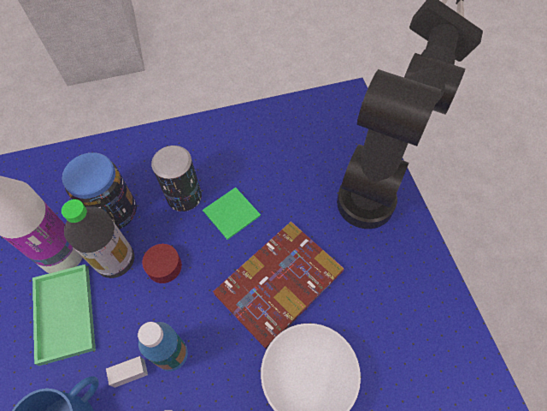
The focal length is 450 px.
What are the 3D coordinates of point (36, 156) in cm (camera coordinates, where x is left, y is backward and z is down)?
(47.5, -90.3, -9.9)

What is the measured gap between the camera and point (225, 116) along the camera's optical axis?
3.108 feet

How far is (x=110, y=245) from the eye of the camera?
0.695 meters

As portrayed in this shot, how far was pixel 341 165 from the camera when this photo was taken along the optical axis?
2.895ft

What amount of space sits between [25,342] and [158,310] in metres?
0.215

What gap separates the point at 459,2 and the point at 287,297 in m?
0.695

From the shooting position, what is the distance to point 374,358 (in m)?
0.706

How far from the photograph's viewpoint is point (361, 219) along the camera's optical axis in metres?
0.788

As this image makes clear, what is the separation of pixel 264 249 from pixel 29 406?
41.3cm

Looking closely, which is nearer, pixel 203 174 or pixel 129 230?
pixel 129 230

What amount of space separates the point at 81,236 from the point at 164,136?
0.332 m

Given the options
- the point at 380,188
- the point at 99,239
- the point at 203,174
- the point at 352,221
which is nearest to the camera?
the point at 99,239

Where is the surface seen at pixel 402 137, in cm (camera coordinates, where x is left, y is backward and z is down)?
(-17.3, -60.3, -9.1)

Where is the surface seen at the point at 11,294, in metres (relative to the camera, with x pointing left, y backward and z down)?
(0.444, -0.764, 0.151)

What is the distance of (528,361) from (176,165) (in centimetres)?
131.0

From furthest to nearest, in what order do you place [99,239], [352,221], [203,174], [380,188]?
[203,174] > [352,221] > [380,188] > [99,239]

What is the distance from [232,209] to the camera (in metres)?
0.833

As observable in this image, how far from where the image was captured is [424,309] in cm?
74.2

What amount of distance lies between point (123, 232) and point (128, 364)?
0.791ft

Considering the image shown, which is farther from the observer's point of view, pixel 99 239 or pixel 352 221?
pixel 352 221

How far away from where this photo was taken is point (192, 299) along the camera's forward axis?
0.756 m

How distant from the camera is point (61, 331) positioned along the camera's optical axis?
729mm

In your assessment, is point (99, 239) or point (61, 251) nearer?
point (99, 239)
